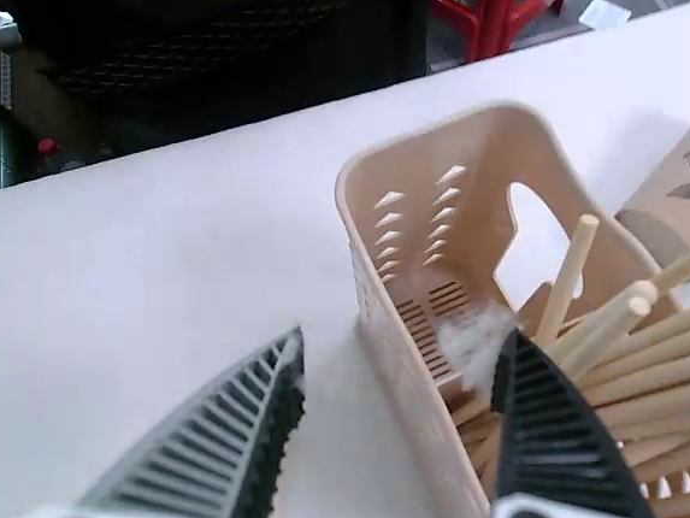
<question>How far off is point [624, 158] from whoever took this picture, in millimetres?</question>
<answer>around 379 mm</answer>
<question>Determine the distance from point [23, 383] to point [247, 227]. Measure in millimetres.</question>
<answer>around 162 mm</answer>
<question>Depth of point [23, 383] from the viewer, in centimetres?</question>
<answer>around 32.1 cm</answer>
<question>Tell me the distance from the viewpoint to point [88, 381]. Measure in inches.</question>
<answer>around 12.6 in</answer>
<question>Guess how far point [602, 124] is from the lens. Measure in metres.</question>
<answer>around 0.386 m</answer>
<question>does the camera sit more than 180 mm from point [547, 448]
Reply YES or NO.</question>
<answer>NO</answer>
